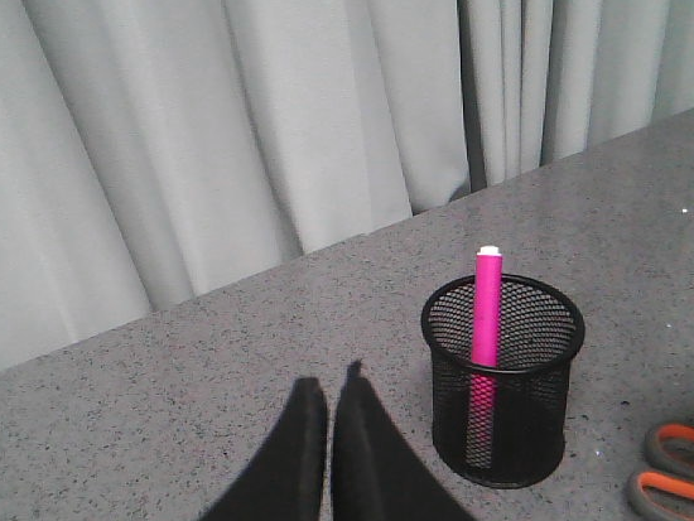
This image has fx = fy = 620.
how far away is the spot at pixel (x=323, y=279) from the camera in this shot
Roughly 574 mm from the viewpoint.
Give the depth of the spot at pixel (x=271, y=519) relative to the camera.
Estimated at 70 mm.
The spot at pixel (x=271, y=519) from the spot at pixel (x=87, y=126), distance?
Around 473 mm, point to point.
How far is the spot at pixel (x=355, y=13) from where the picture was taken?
It's 516 mm away.
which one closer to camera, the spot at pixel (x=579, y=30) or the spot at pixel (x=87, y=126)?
The spot at pixel (x=87, y=126) is closer.
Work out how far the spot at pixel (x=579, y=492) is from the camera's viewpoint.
367 mm.
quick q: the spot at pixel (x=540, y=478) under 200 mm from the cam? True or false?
false
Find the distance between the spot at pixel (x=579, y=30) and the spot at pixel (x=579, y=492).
Around 505 mm, point to point.
